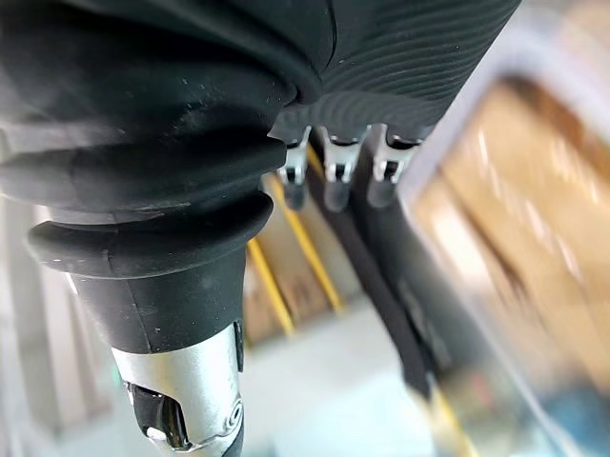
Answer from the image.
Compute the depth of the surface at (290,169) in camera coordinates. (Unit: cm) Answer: 16.4 centimetres from the camera.
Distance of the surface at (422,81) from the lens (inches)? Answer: That's 2.9 inches.
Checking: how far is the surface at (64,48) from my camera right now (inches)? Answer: That's 1.5 inches.
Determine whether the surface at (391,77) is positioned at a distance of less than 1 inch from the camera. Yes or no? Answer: No.
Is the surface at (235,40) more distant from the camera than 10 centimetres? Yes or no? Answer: No.
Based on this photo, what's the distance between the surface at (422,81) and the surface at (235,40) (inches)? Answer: Looks like 2.0 inches.
